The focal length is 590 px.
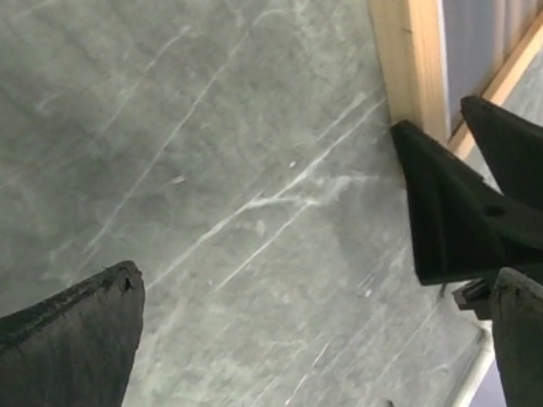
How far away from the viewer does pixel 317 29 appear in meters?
0.219

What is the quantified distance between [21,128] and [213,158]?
70 mm

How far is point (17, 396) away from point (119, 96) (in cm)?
9.1

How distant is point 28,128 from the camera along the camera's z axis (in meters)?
0.149

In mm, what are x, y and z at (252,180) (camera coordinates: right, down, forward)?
(-6, -9, 229)

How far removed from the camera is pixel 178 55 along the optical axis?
17.4cm

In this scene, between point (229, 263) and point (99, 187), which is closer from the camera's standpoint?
point (99, 187)

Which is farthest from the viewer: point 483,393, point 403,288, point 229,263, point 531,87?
point 483,393

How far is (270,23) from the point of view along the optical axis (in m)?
0.198

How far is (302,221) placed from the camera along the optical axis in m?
0.273

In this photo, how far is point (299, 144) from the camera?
24.4 centimetres

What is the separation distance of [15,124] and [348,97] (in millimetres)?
149

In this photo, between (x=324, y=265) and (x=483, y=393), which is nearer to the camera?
(x=324, y=265)

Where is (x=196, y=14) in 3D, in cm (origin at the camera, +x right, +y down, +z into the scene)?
(-2.1, -5.4, 17.3)

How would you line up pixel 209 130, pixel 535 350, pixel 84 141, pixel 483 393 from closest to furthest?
1. pixel 535 350
2. pixel 84 141
3. pixel 209 130
4. pixel 483 393

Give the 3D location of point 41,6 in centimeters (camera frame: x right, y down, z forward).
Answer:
(-5.1, -4.4, 13.8)

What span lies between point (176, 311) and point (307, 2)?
4.84 inches

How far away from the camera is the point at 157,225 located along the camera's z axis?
7.83 inches

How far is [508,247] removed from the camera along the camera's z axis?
23.1cm

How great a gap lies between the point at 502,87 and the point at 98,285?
30.4cm

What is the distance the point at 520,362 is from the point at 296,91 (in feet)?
0.456

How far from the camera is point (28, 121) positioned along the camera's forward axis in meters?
0.148
